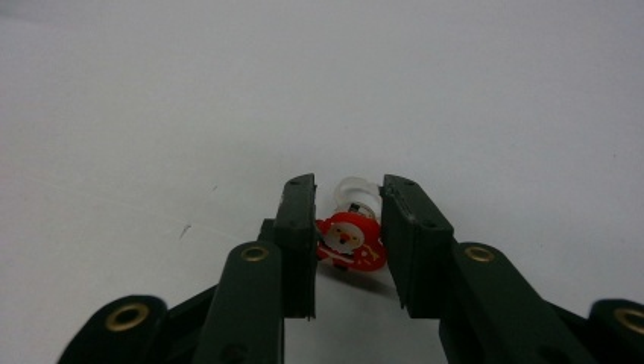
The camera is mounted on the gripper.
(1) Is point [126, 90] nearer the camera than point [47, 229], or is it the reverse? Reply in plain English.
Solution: Comparing point [126, 90] and point [47, 229], the smaller distance from the camera belongs to point [47, 229].
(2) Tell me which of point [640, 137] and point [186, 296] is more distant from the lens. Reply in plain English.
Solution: Seen from the camera, of point [640, 137] and point [186, 296] the further one is point [640, 137].
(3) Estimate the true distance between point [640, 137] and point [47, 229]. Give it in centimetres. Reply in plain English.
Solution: The 3D distance between point [640, 137] and point [47, 229] comes to 23.6 centimeters.
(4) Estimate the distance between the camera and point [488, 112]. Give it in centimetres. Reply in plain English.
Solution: The image puts point [488, 112] at a depth of 14.5 centimeters.
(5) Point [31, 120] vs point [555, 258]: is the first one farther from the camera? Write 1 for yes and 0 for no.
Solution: 1
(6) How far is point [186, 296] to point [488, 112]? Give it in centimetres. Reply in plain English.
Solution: The direct distance between point [186, 296] and point [488, 112] works out to 14.1 centimeters.
